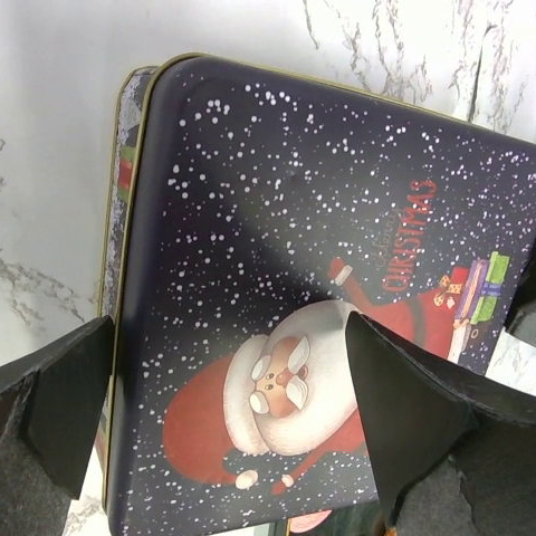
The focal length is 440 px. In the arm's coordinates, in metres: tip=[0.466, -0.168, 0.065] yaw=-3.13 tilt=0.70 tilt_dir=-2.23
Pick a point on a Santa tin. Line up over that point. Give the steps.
Santa tin: pixel (297, 203)
Spot straight below the gripper: (228, 324)
Error right in the image ≈ 0.016 m
Error up in the image ≈ 0.043 m
Image right, in the arm's axes = (cos(yaw), sin(yaw)) = (cos(-3.13), sin(-3.13)) = (-1.000, -0.012)
Image up, in the arm's axes = (-sin(yaw), cos(yaw)) = (0.012, -1.000)
Move = error right × image right + error up × image up = 0.016 × (-1.000, -0.012) + 0.043 × (0.012, -1.000) = (-0.015, -0.043) m
Target = tip + move = (0.466, -0.168) + (-0.015, -0.043) = (0.451, -0.211) m
Distance to move = √((-0.015)² + (-0.043)²) = 0.046 m
Already lined up (within 0.02 m)? 0.046 ≥ 0.02, so no
